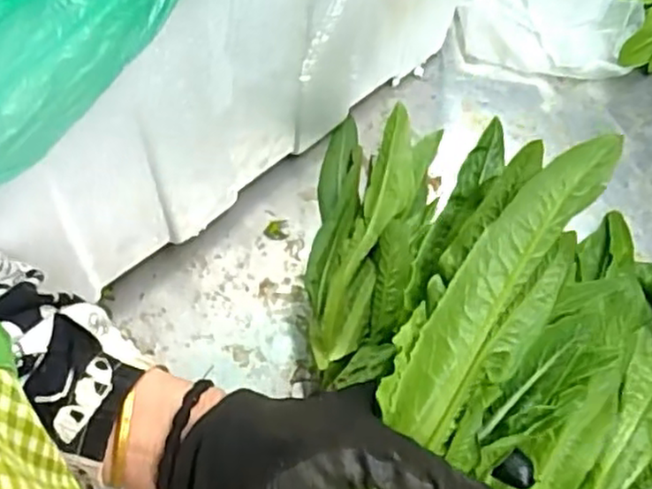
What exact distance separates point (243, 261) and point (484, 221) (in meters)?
0.25

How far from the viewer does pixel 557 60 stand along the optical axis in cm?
61.3

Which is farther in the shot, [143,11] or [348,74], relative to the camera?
[348,74]

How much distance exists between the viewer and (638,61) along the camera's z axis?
0.60m

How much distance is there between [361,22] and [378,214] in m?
0.14

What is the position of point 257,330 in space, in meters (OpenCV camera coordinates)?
(-0.050, 0.063, 0.508)

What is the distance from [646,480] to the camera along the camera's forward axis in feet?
1.46

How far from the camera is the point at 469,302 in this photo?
0.32 meters

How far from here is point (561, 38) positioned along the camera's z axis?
606 millimetres

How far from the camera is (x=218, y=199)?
19.95 inches

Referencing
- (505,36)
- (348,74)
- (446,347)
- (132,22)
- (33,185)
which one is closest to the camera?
(132,22)

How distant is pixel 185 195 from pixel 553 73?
0.35 m

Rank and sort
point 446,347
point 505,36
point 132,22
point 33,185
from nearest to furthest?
point 132,22, point 446,347, point 33,185, point 505,36

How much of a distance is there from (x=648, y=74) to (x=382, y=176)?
28.1 centimetres

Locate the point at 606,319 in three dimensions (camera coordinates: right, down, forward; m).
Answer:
(0.165, 0.044, 0.407)

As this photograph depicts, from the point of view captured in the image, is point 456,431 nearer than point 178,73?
Yes

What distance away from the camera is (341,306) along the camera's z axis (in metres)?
0.48

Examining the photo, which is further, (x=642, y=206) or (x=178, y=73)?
(x=642, y=206)

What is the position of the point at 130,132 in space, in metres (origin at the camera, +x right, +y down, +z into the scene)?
(-0.109, -0.062, 0.387)

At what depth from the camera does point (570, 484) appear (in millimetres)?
407

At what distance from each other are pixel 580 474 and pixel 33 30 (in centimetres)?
36.9

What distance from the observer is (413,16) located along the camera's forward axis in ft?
1.77

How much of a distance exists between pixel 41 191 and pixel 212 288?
17.8 centimetres
